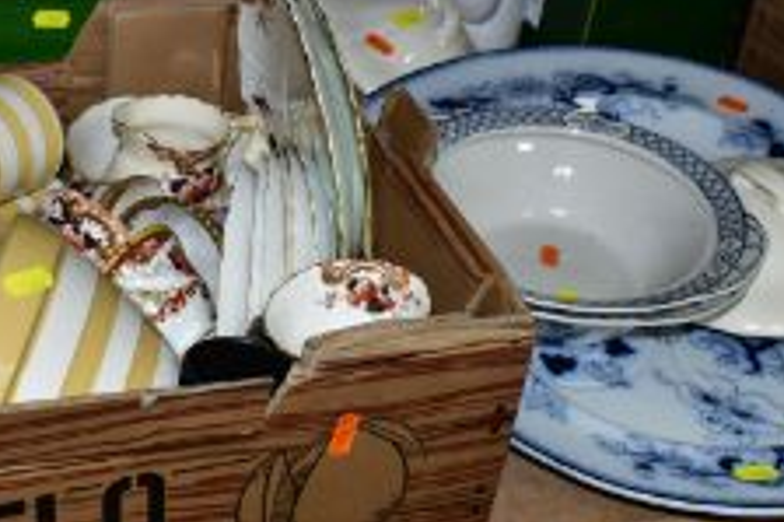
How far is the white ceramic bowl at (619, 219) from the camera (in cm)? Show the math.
Endpoints: (435, 178), (761, 229)
Physical span ~ 21.1 cm
Apparent span = sqrt((761 - 435)**2 + (229 - 178)**2) = 330 px
Focal length ~ 1420 px
Distance = focal length * physical span / apparent span = 1420 * 21.1 / 330 = 90.8 cm
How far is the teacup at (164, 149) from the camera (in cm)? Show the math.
Endpoints: (114, 129), (231, 129)
Physical span ~ 7.3 cm
Apparent span = 231 - 114 = 117 px
Distance = focal length * physical span / apparent span = 1420 * 7.3 / 117 = 88.6 cm
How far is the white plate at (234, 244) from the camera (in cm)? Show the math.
Endpoints: (235, 153), (233, 335)
Physical span ~ 10.0 cm
Apparent span = sqrt((235 - 233)**2 + (335 - 153)**2) = 182 px
Distance = focal length * physical span / apparent span = 1420 * 10.0 / 182 = 78.0 cm
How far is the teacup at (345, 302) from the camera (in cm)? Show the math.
Endpoints: (261, 328), (421, 278)
Physical span ~ 8.4 cm
Apparent span = sqrt((421 - 261)**2 + (328 - 278)**2) = 168 px
Distance = focal length * physical span / apparent span = 1420 * 8.4 / 168 = 71.0 cm
